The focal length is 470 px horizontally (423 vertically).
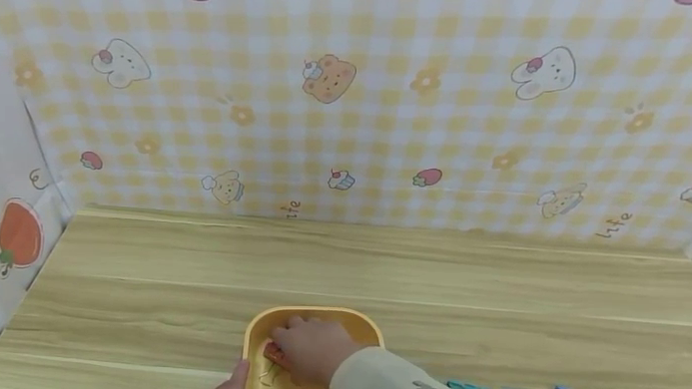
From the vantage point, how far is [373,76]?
586 millimetres

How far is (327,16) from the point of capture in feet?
1.75

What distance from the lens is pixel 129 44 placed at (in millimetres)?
545

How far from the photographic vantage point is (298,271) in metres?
0.68

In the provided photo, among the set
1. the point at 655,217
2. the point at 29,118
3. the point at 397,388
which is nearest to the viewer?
the point at 397,388

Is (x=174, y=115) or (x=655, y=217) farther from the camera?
(x=655, y=217)

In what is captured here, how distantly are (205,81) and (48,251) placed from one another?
0.38m

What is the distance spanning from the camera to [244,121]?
0.63 meters

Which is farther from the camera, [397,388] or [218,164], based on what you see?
[218,164]

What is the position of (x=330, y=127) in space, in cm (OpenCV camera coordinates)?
(-2.3, -10.0, 64.0)

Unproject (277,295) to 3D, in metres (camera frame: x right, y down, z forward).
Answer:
(-0.097, 0.159, 0.642)

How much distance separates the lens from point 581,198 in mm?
754

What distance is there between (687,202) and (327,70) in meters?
0.58

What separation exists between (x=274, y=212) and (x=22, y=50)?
16.52 inches

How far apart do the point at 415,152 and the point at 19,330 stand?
0.59 meters

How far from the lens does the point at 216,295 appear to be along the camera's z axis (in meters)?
0.63

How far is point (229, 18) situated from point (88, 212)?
1.413ft

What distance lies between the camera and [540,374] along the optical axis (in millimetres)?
609

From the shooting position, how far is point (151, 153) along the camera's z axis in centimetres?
66.2

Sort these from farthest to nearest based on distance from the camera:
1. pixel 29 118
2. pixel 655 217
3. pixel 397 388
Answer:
pixel 655 217 → pixel 29 118 → pixel 397 388

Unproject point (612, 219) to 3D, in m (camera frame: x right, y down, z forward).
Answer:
(0.408, 0.046, 0.791)

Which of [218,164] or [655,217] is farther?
[655,217]

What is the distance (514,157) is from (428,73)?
0.655 feet
